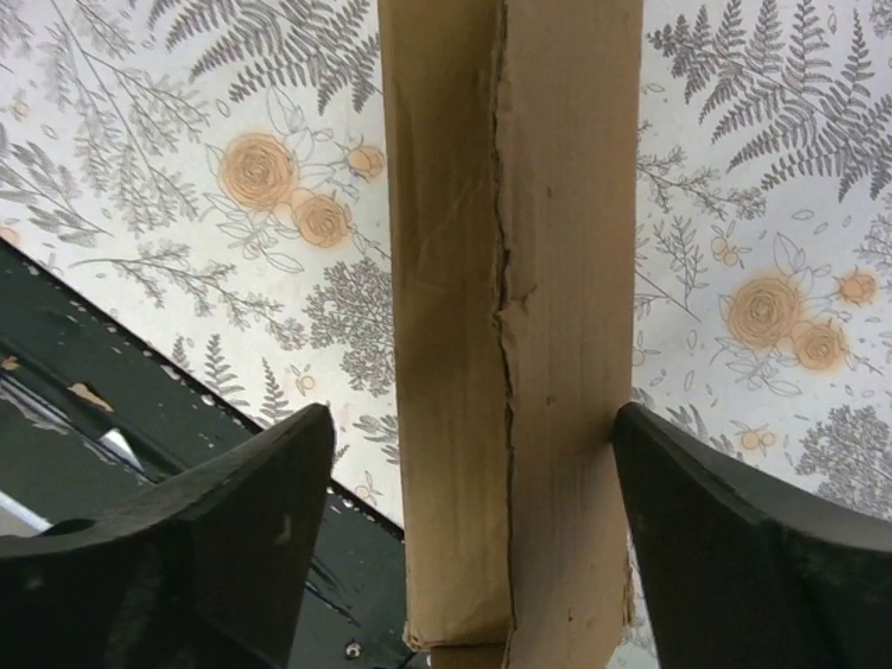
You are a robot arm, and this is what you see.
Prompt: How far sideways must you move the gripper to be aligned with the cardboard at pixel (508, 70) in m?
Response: Right 0.006 meters

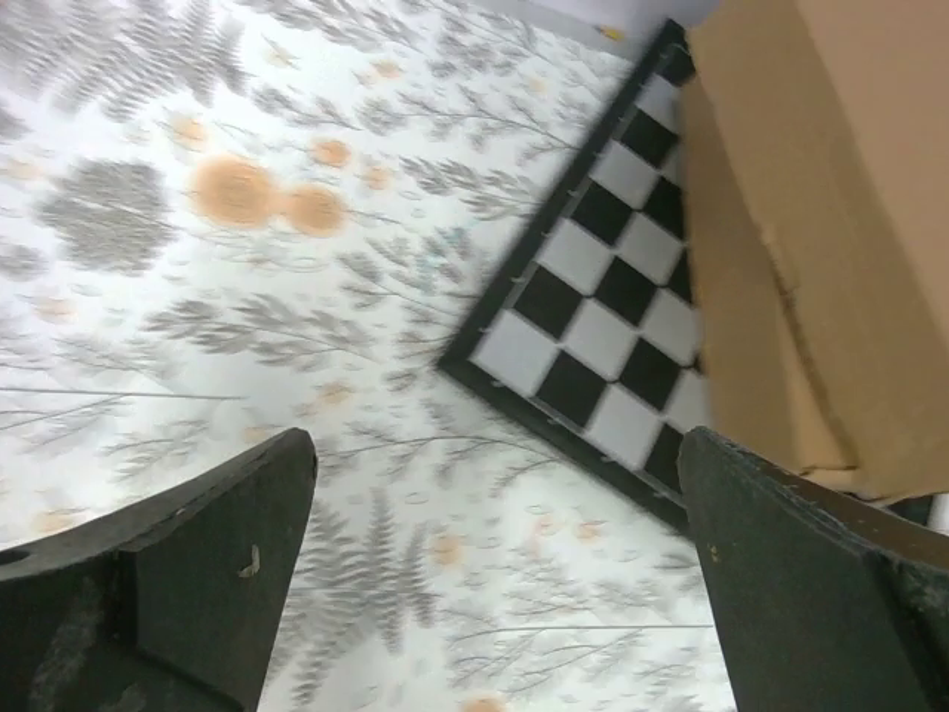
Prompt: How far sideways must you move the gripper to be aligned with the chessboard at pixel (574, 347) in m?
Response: Right 0.041 meters

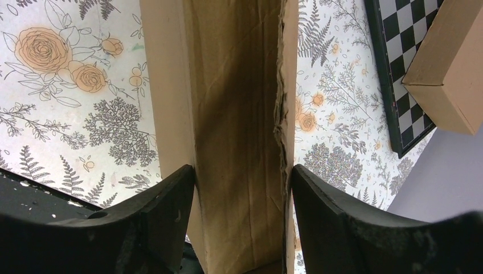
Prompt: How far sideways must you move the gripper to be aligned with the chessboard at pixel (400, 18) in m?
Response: Right 0.254 meters

